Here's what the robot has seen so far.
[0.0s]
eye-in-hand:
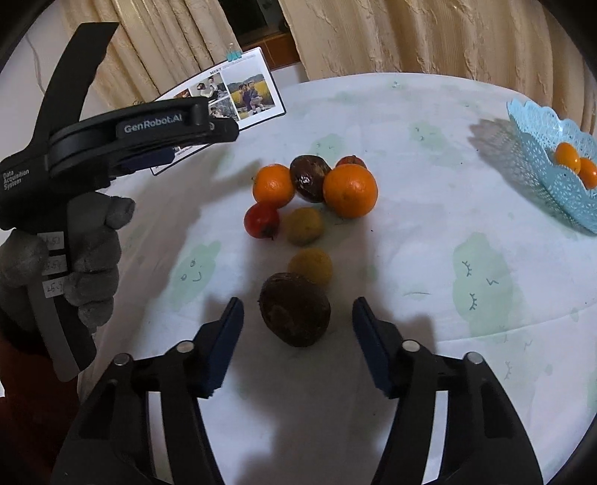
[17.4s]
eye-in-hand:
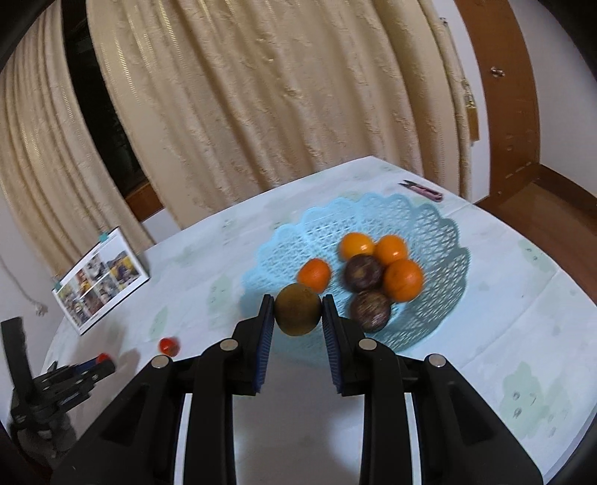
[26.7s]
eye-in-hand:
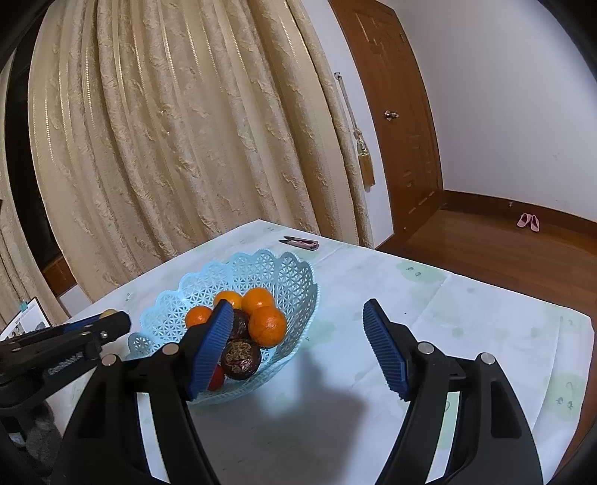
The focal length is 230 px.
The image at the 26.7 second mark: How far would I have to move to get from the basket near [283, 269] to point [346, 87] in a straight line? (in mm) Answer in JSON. {"result_mm": 1231}
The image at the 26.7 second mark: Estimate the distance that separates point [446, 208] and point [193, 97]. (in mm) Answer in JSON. {"result_mm": 2367}
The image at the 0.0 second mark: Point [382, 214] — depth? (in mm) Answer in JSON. {"result_mm": 162}
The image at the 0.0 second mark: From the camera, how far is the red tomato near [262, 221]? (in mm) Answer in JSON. {"result_mm": 168}
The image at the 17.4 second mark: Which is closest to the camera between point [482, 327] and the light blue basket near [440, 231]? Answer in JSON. {"result": "point [482, 327]"}
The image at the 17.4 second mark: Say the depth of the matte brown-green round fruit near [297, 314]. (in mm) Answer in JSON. {"result_mm": 112}
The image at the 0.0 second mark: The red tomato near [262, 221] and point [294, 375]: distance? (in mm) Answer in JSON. {"result_mm": 108}
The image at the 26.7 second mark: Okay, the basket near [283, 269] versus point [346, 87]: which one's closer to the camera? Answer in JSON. {"result": "basket near [283, 269]"}
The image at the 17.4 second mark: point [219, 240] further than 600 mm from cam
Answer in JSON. {"result": false}
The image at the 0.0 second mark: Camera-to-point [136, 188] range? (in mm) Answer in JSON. {"result_mm": 398}
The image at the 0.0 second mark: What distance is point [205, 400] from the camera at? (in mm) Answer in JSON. {"result_mm": 112}
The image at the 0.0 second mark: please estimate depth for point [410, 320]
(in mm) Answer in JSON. {"result_mm": 111}
